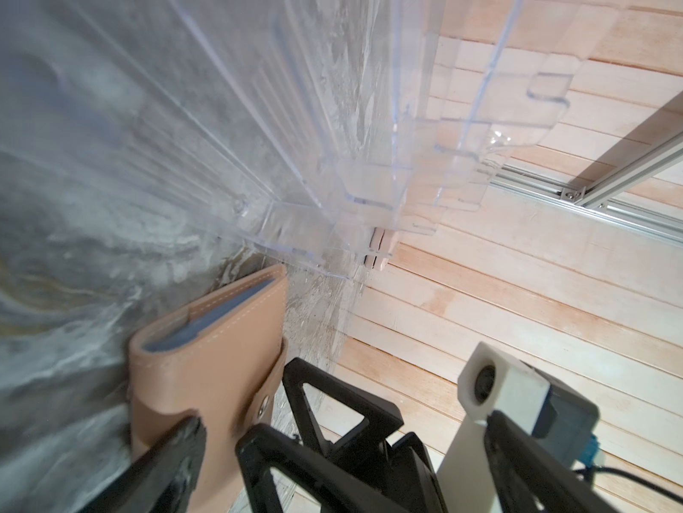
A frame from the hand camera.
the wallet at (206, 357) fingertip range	2.0 inches
